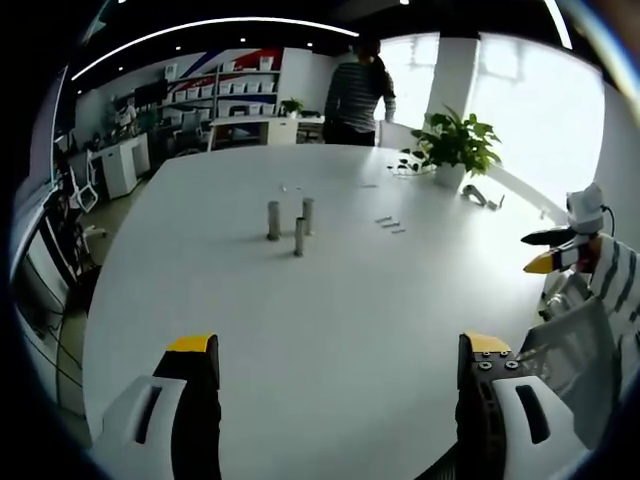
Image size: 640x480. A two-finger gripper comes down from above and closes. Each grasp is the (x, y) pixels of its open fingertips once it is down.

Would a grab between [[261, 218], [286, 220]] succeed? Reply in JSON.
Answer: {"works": true}

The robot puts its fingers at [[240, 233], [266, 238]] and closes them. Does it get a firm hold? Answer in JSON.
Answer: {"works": false, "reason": "misses"}

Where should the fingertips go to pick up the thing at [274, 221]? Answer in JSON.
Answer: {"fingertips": [[261, 226], [285, 214]]}

